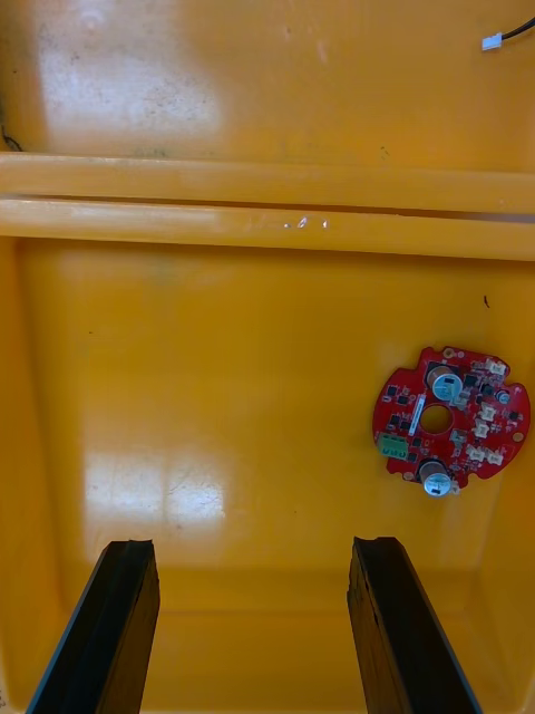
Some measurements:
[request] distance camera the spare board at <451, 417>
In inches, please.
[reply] 10.5 in
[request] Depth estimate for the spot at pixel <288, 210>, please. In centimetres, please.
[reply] 17.5 cm
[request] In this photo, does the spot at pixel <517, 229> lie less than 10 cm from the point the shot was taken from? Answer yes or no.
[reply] no
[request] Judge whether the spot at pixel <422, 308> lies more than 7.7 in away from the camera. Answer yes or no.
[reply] yes
